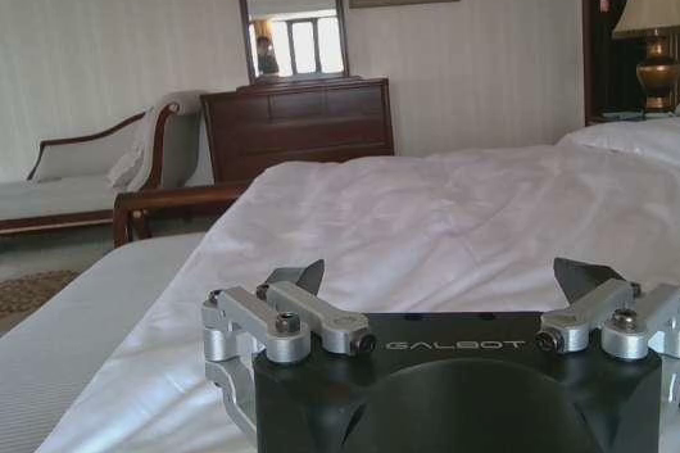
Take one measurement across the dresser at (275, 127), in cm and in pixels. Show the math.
Actual size ≈ 113.8 cm
Edges: (209, 139), (389, 109)
Size in the image = √((389 - 209)² + (139 - 109)²) = 182 px
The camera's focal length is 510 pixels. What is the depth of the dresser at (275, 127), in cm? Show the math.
Depth = focal length × actual size / size in the image = 510 × 113.8 / 182 = 318.9 cm
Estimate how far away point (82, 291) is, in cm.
125.4
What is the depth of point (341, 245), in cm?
90.3
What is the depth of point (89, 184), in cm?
302.9
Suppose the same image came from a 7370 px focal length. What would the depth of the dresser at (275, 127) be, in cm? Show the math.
Depth = focal length × actual size / size in the image = 7370 × 113.8 / 182 = 4608.3 cm
